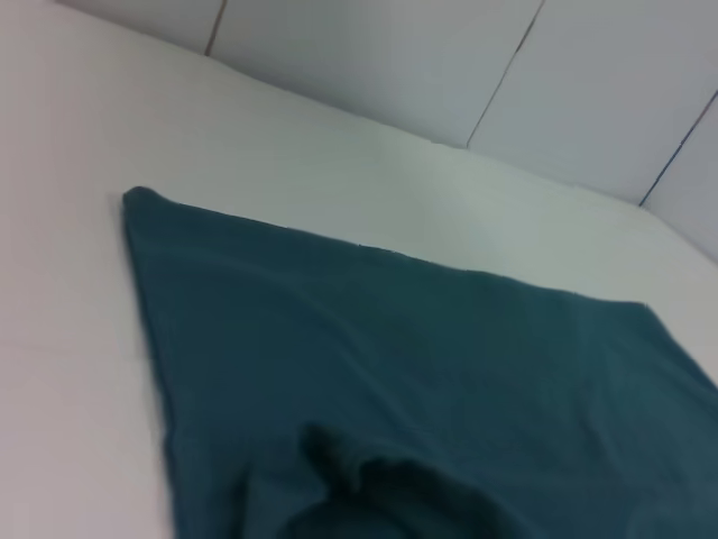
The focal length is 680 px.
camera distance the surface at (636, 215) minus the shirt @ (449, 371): 652 millimetres
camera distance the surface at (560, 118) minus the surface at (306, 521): 725 millimetres
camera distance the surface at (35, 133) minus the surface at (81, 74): -124 millimetres
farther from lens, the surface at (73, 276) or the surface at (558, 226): The surface at (558, 226)
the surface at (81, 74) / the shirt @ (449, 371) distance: 423 millimetres
